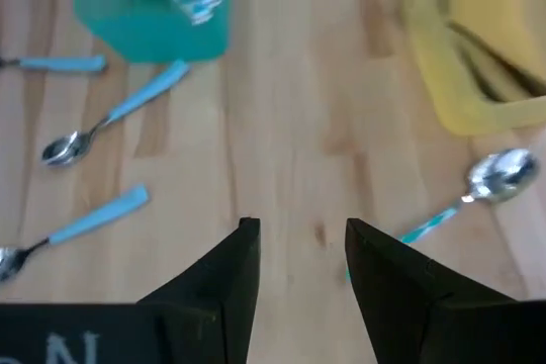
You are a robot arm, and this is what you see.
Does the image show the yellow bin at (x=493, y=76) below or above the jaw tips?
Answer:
In the image, the yellow bin at (x=493, y=76) is above the jaw tips.
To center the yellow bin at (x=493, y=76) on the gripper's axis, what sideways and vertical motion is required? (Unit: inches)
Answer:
Move the gripper 7.4 in right and 1.5 in up.
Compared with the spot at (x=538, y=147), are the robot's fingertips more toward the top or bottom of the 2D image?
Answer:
The robot's fingertips are nearer the bottom of the 2D image than the spot at (x=538, y=147).
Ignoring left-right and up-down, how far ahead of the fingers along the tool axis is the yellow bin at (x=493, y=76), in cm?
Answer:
22.2 cm in the pointing direction.
